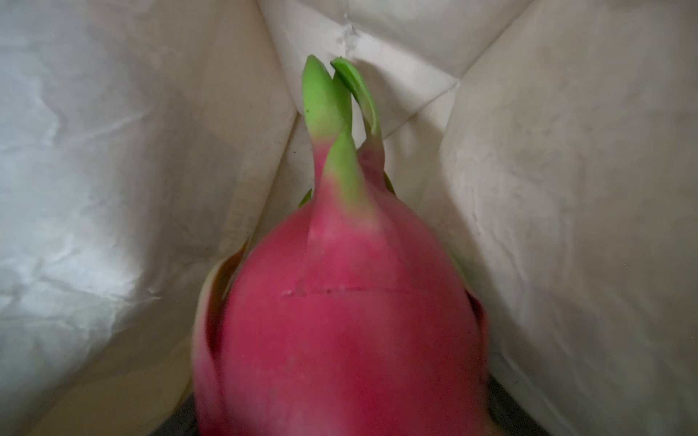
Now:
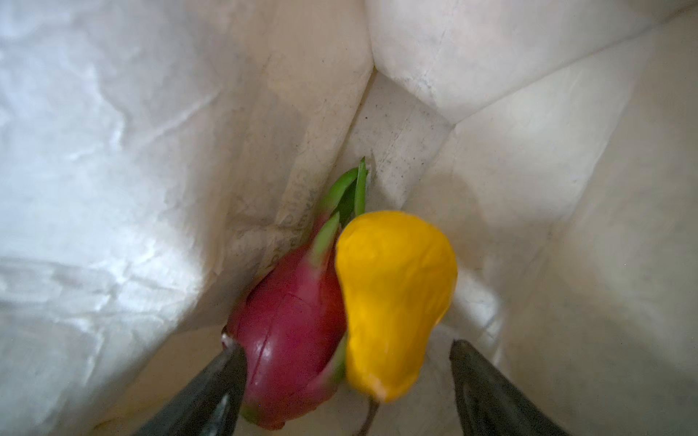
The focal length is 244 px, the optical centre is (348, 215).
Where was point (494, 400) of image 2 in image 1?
on the gripper
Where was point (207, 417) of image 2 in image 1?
on the gripper
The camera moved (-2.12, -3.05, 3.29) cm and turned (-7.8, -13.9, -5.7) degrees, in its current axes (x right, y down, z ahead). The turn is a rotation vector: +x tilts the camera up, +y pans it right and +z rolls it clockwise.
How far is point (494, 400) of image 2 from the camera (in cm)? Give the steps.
Same point in image 1: it moves with the camera, so can't triangulate
Estimated depth ≈ 6.7 cm
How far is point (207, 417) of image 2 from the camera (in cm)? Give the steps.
Same point in image 1: it moves with the camera, so can't triangulate
Estimated depth ≈ 7.1 cm
